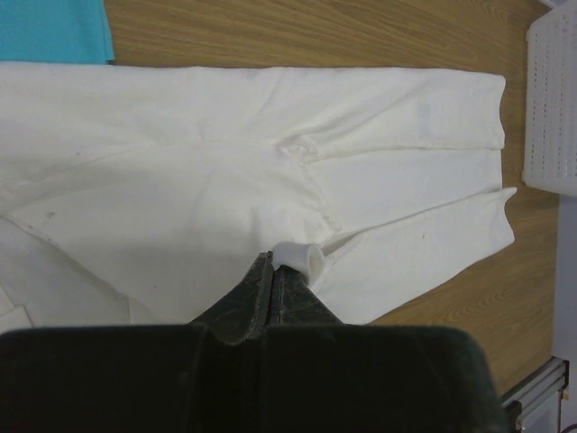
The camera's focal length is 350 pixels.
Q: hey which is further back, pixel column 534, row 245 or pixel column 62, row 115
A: Of pixel column 534, row 245 and pixel column 62, row 115, the camera is farther from pixel column 534, row 245.
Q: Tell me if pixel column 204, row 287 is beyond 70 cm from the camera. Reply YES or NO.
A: NO.
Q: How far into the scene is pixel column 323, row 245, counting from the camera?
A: In camera coordinates, pixel column 323, row 245 has a depth of 35.0 cm.
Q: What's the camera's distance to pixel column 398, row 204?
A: The range from the camera to pixel column 398, row 204 is 42.0 cm.
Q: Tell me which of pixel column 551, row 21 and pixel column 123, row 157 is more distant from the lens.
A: Of pixel column 551, row 21 and pixel column 123, row 157, the one with the larger depth is pixel column 551, row 21.
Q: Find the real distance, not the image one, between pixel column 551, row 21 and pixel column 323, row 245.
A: Pixel column 551, row 21 and pixel column 323, row 245 are 54.9 cm apart.
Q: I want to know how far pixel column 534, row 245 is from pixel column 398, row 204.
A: In the real scene, pixel column 534, row 245 and pixel column 398, row 204 are separated by 42.2 cm, point to point.
